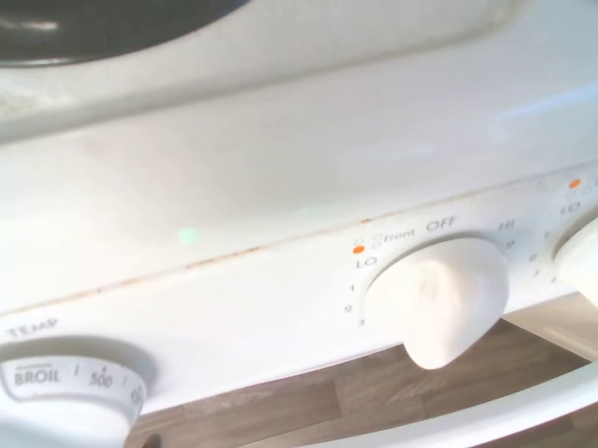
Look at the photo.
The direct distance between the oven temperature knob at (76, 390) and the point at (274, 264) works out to 6.5 cm.
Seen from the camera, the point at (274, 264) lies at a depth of 16.2 cm.
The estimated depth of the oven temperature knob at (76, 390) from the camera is 15.7 cm.
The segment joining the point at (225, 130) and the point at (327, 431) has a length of 99.4 cm.
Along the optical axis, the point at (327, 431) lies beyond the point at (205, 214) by 90.3 cm.
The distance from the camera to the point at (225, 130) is 13.6 cm.
